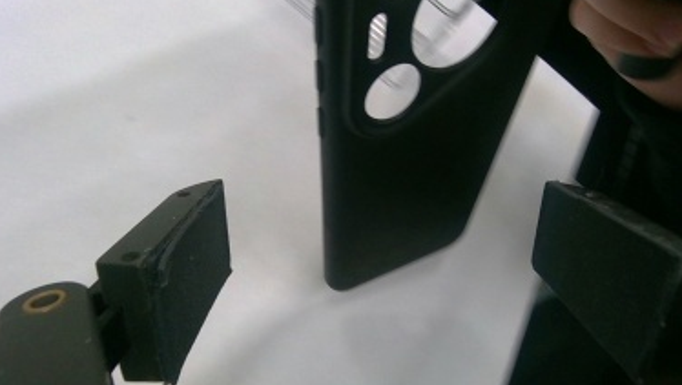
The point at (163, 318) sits 0.07 m from the camera.
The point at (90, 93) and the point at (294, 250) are 0.13 m apart.
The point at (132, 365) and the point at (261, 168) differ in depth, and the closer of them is the point at (132, 365).
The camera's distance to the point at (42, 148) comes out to 0.18 m.
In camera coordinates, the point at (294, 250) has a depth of 0.21 m.
